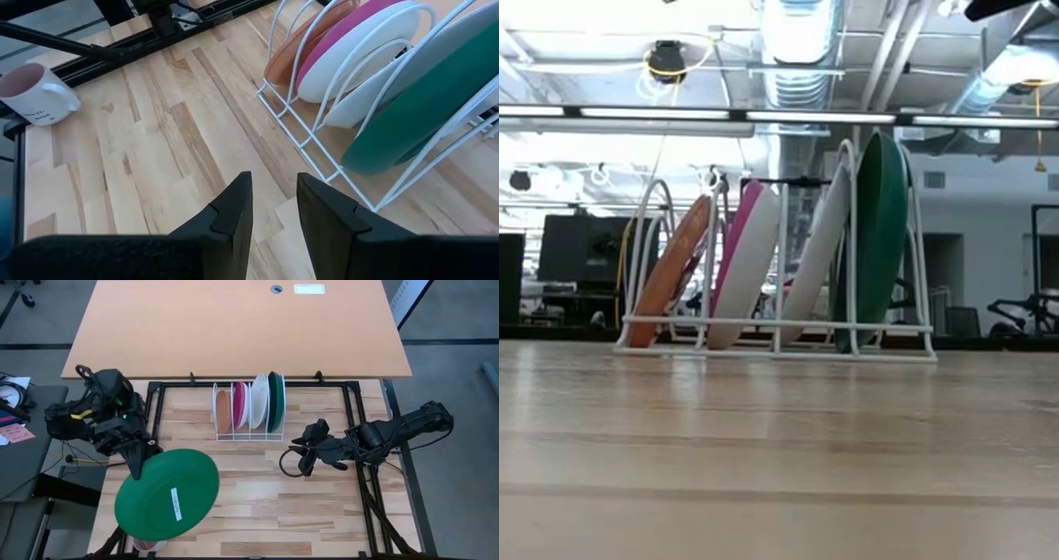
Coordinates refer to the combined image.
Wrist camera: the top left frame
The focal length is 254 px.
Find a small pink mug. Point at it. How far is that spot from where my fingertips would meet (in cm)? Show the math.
Where the fingertips would meet: pixel (277, 183), depth ~ 10.9 cm
Small pink mug: pixel (35, 93), depth ~ 45.6 cm
Ahead = object depth - fingertip depth = 45.6 - 10.9 = 34.7 cm
Right of the fingertips ~ -40.8 cm
Down from the fingertips ~ -10.5 cm
Distance = sqrt(ahead**2 + right**2 + down**2) = sqrt(34.7**2 + (-40.8)**2 + (-10.5)**2) = 54.6 cm
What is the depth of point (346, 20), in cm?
30.3
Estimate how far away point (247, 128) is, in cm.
45.6
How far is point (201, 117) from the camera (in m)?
0.482
